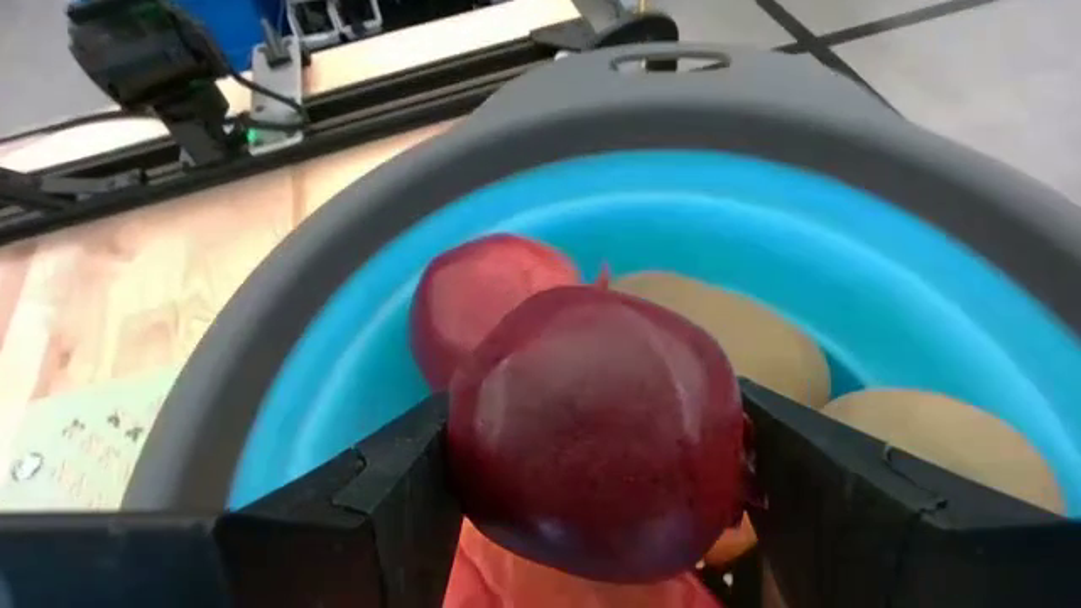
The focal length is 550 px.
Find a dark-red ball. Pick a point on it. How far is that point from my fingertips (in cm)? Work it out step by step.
Where the fingertips would meet: at (595, 399), depth ≈ 10.9 cm
Dark-red ball: at (595, 429), depth ≈ 7.9 cm
Ahead = object depth - fingertip depth = 7.9 - 10.9 = -3.0 cm
Right of the fingertips ≈ -0.3 cm
Down from the fingertips ≈ -0.1 cm
Straight-line distance = √(ahead² + right² + down²) = √((-3.0)² + (-0.3)² + (-0.1)²) = 3.0 cm
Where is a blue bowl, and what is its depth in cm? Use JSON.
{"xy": [304, 365], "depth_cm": 12.9}
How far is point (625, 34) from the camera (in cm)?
50.8
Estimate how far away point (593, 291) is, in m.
0.089
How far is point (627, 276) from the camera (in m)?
0.157
